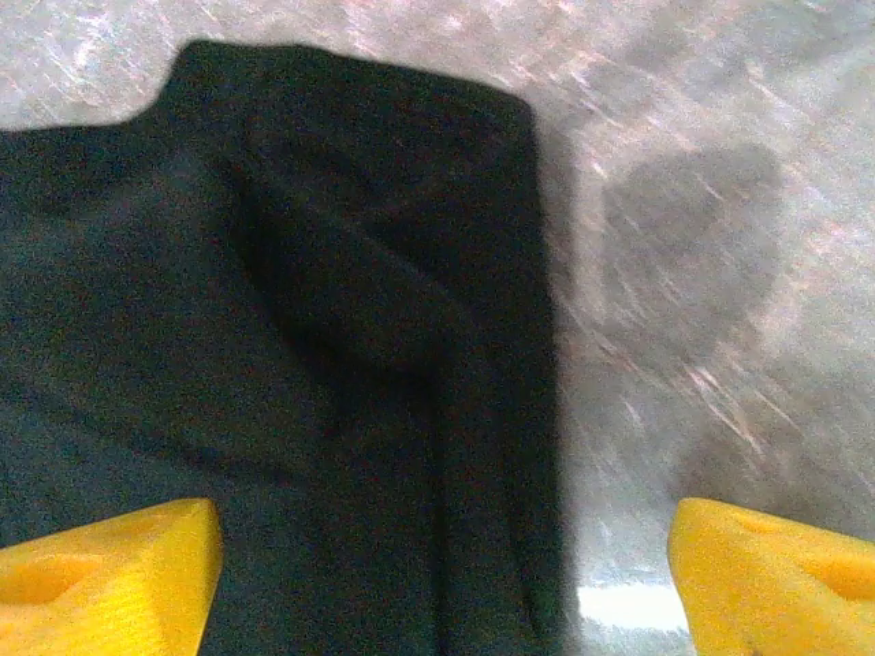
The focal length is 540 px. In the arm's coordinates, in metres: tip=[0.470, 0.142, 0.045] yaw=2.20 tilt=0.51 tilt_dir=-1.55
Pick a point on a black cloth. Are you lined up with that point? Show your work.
Black cloth: at (275, 301)
Going straight down, the gripper lands at: (477, 486)
Gap right in the image ≈ -0.048 m
Gap up in the image ≈ 0.035 m
Image right, in the arm's axes = (cos(yaw), sin(yaw)) = (cos(2.20), sin(2.20)) = (-0.589, 0.808)
Image up, in the arm's axes = (-sin(yaw), cos(yaw)) = (-0.808, -0.589)
Move = gap right × image right + gap up × image up = -0.048 × (-0.589, 0.808) + 0.035 × (-0.808, -0.589) = (0.000, -0.059) m
Goal = tip + move = (0.470, 0.142) + (0.000, -0.059) = (0.470, 0.083) m
Length of the move = √(0.000² + (-0.059)²) = 0.059 m
Lined up (within 0.02 m)? 0.059 ≥ 0.02, so no
